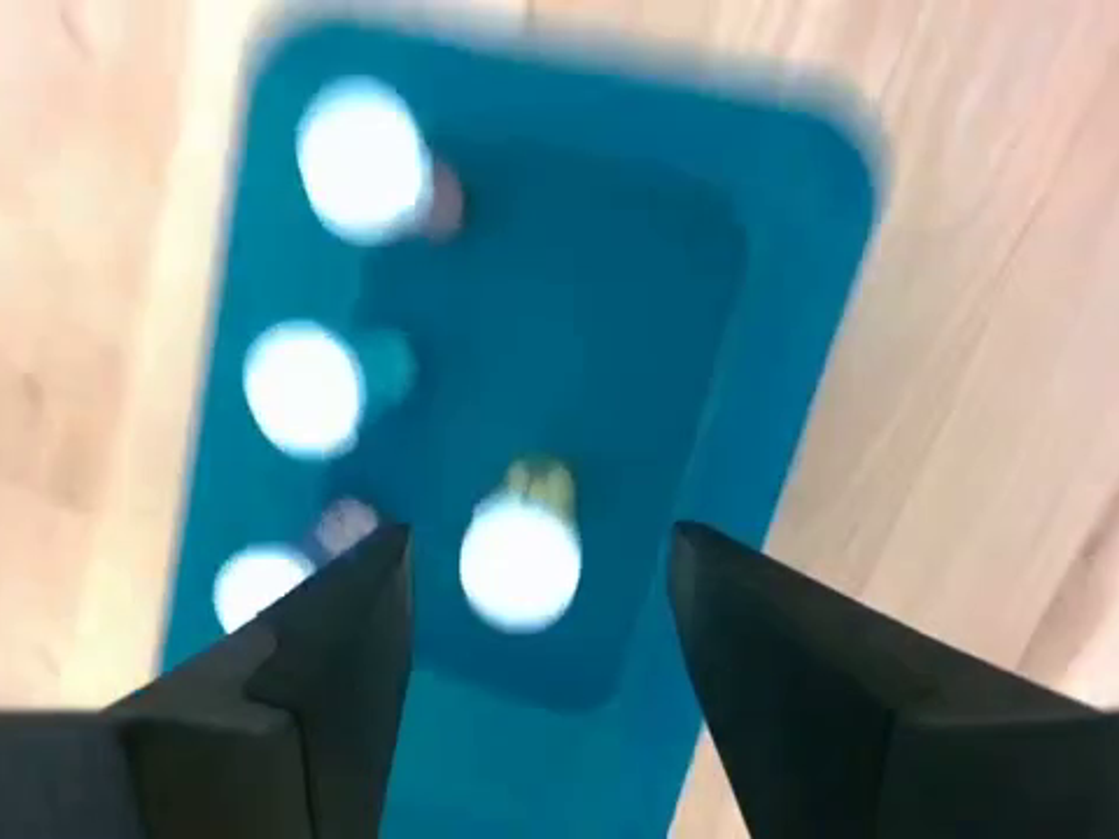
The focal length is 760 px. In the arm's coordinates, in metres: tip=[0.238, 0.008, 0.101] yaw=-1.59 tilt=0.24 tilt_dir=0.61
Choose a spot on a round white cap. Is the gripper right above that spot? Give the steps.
Round white cap: pixel (301, 371)
Where the gripper would land: (569, 434)
Offset right in the picture ≈ -0.056 m
Offset up in the picture ≈ 0.023 m
Picture right, in the arm's axes = (cos(yaw), sin(yaw)) = (cos(-1.59), sin(-1.59)) = (-0.019, -1.000)
Picture up, in the arm's axes = (-sin(yaw), cos(yaw)) = (1.000, -0.019)
Move = offset right × picture right + offset up × picture up = -0.056 × (-0.019, -1.000) + 0.023 × (1.000, -0.019) = (0.024, 0.056) m
New position = tip + move = (0.238, 0.008) + (0.024, 0.056) = (0.262, 0.064) m
Distance to move = √(0.024² + 0.056²) = 0.061 m
Lined up (within 0.02 m)? 0.061 ≥ 0.02, so no
